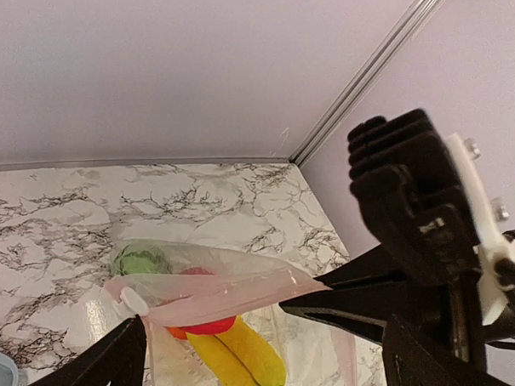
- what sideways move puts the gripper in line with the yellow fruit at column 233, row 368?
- That's 1.1 inches left.
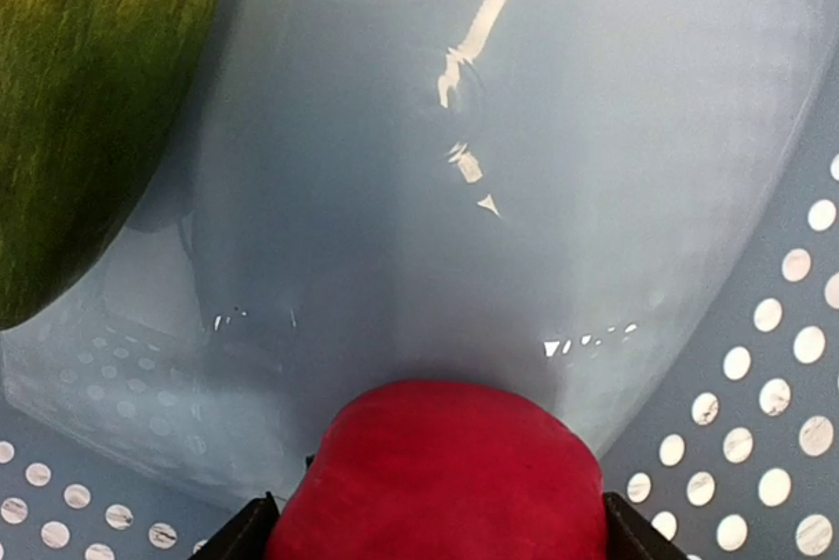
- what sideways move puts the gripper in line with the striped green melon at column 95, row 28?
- That's 1.7 inches left.
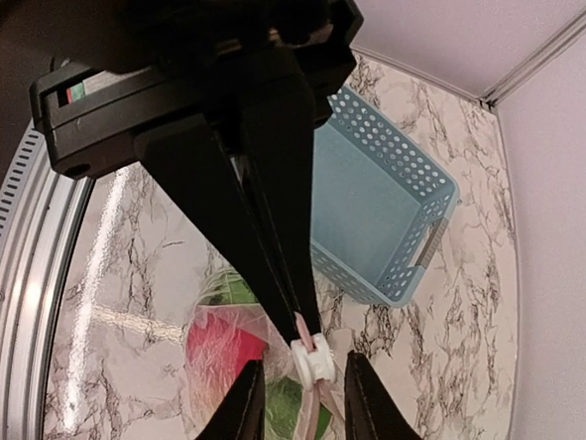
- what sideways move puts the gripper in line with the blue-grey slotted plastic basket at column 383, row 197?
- That's 5.1 inches right.
